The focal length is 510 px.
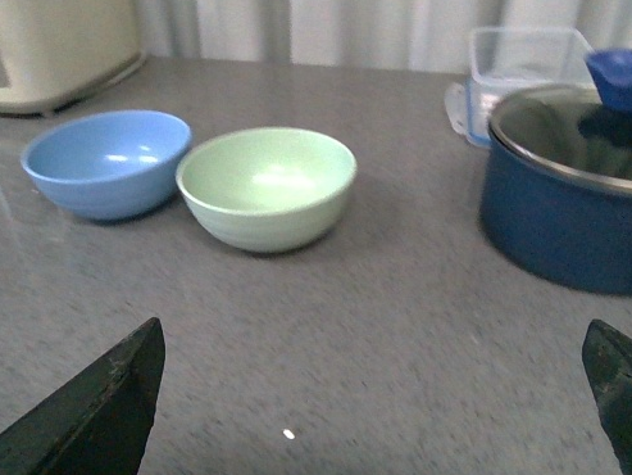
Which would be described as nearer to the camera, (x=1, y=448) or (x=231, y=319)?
(x=1, y=448)

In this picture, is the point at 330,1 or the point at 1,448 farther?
the point at 330,1

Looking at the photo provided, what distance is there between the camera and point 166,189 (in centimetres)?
41.1

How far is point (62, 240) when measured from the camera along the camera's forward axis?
1.342 feet

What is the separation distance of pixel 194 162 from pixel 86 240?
108 millimetres

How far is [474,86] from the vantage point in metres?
0.527

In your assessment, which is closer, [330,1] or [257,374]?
[257,374]

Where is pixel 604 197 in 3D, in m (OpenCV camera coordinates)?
(0.168, -0.024, 0.294)

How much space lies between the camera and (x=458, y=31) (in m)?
0.687

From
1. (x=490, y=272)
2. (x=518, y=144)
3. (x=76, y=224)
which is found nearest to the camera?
(x=518, y=144)

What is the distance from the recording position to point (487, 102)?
19.98 inches

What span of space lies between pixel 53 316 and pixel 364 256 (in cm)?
21.8

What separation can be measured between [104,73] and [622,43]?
2.296ft

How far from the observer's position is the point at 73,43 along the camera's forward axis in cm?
62.0

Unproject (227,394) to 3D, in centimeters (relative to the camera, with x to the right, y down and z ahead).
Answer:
(-4.9, 8.6, 28.4)

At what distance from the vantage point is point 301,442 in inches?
10.22

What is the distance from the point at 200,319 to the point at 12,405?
0.112 m

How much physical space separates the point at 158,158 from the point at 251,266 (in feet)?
0.559

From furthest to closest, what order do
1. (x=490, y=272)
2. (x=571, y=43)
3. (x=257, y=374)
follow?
(x=571, y=43)
(x=490, y=272)
(x=257, y=374)

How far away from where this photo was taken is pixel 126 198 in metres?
0.389

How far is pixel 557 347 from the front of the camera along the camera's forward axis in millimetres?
303

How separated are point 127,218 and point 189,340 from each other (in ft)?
0.525

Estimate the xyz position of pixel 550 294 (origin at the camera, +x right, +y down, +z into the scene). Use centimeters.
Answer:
(15.7, 3.8, 34.1)
